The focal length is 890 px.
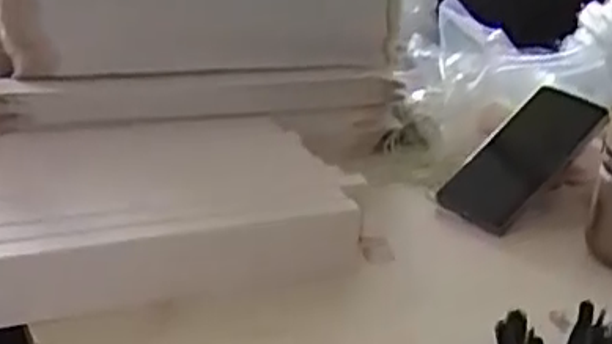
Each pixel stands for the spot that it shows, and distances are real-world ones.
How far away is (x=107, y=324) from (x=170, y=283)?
0.154 feet

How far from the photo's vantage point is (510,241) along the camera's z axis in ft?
2.335

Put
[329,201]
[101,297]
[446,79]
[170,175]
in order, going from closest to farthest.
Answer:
[101,297], [329,201], [170,175], [446,79]

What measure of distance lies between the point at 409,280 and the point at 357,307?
0.236 feet

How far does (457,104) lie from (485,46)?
6.5 centimetres

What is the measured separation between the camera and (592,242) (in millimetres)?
687

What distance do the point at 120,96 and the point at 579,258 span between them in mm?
399

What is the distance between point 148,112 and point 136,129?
0.019 m

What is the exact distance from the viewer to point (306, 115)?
2.539ft

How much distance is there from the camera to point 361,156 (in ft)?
2.713

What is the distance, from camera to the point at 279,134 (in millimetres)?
783

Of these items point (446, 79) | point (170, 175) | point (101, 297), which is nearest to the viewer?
point (101, 297)

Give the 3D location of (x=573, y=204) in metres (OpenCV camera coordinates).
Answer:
(0.222, 0.027, 0.723)

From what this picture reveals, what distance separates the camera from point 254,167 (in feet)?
2.374

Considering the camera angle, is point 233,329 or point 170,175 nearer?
point 233,329

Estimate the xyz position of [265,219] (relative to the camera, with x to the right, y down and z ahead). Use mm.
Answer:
(-28, 33, 623)

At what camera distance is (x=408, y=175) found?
78.0 cm

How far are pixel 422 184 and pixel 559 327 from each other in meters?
0.218

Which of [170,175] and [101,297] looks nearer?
[101,297]

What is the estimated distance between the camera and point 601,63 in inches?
31.28

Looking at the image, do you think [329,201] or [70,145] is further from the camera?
[70,145]

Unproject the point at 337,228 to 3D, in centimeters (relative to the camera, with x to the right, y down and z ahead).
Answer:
(2.3, 4.1, 64.1)

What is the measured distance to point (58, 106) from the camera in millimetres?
726
